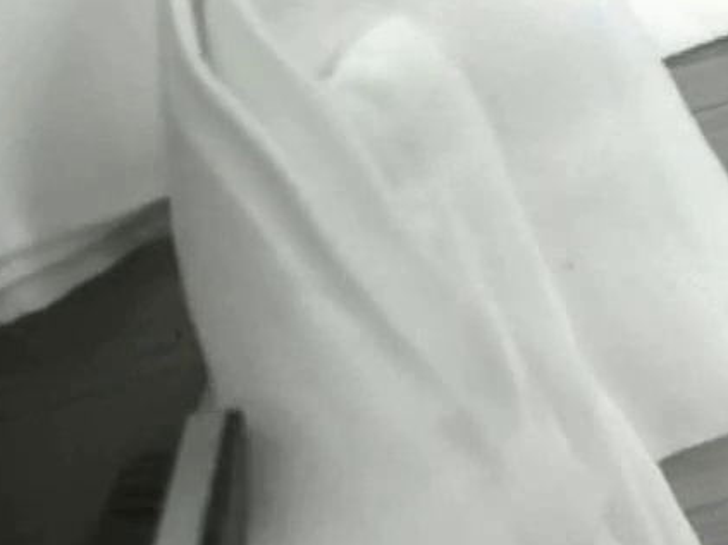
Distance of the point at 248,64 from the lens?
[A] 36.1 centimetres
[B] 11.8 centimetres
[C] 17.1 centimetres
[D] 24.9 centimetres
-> C
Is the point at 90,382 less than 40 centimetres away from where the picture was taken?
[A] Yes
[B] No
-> A
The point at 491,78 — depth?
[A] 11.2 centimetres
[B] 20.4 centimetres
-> B
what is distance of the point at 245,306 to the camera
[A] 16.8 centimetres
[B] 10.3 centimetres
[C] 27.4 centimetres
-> A
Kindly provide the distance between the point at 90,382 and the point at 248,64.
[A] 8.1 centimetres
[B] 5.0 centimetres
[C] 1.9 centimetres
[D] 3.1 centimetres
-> A
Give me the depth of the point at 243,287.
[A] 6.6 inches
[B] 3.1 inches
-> A
